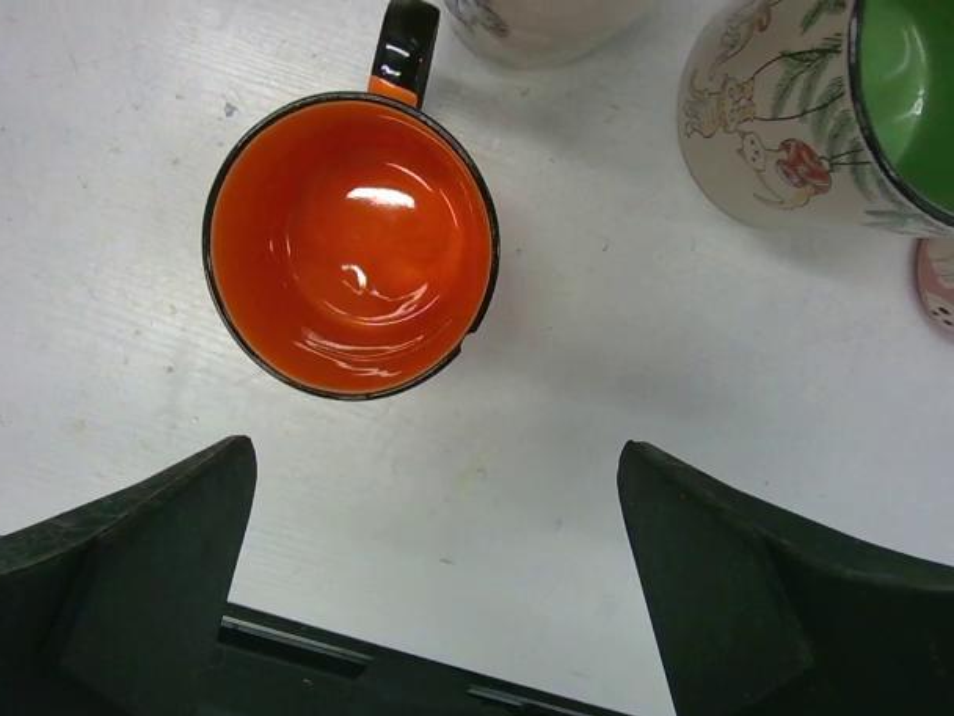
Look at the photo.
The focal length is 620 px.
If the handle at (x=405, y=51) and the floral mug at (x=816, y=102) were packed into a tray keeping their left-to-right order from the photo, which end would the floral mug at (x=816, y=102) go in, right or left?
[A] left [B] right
B
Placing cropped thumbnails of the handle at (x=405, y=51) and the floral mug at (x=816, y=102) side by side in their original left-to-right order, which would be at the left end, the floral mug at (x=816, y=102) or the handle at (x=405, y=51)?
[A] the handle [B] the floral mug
A
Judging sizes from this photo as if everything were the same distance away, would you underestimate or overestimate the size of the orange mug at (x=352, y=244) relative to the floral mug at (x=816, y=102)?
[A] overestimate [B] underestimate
B
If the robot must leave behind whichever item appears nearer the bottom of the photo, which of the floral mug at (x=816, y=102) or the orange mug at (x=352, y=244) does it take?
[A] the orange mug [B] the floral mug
B
